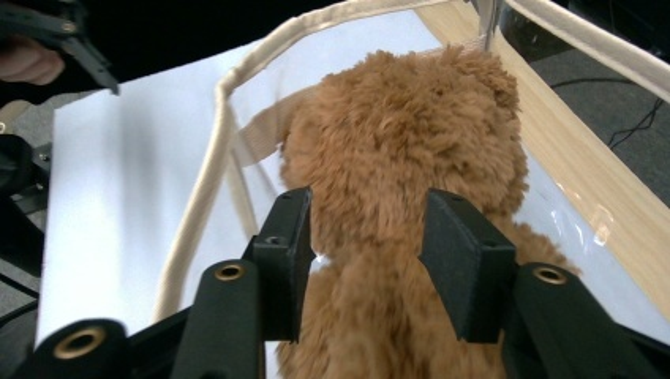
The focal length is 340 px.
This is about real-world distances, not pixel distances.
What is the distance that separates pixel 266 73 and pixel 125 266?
28.0 centimetres

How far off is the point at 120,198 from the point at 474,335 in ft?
1.327

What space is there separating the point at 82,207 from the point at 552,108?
0.549 metres

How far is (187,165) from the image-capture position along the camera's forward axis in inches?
15.40

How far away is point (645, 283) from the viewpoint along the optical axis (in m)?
0.293

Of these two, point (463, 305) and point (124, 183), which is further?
point (124, 183)

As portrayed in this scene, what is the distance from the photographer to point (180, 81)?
0.458 meters

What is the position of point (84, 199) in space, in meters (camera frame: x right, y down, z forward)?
(-0.280, 0.012, 0.382)

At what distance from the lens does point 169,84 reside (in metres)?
0.457

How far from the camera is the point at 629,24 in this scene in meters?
1.291

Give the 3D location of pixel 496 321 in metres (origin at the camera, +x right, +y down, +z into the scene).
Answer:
(0.035, 0.029, 0.074)

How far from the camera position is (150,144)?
0.411 meters

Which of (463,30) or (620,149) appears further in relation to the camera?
(620,149)

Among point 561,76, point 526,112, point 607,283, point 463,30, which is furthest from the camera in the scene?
point 561,76

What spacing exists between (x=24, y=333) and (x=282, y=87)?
417mm

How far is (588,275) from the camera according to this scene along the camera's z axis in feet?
0.948

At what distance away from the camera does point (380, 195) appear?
0.151m

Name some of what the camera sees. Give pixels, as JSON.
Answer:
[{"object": "plush toy", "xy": [403, 133]}]
